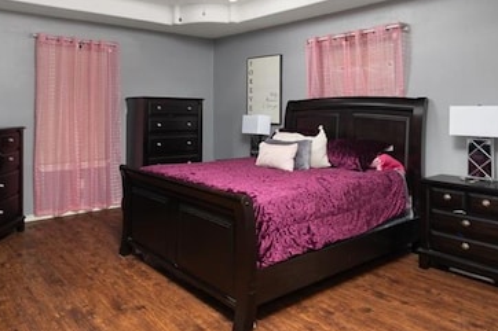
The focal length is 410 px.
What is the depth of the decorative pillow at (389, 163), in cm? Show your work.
Opposite edges: (371, 163), (405, 168)
True size ≈ 31.4 cm
Size in pixels = √((405 - 371)² + (168 - 163)²) = 34 px
Distance = focal length · true size / size in pixels = 410 · 31.4 / 34 = 378.6 cm
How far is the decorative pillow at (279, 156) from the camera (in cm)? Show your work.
Opposite edges: (258, 151), (294, 157)
True size ≈ 34.0 cm
Size in pixels = √((294 - 258)² + (157 - 151)²) = 36 px
Distance = focal length · true size / size in pixels = 410 · 34.0 / 36 = 387.2 cm
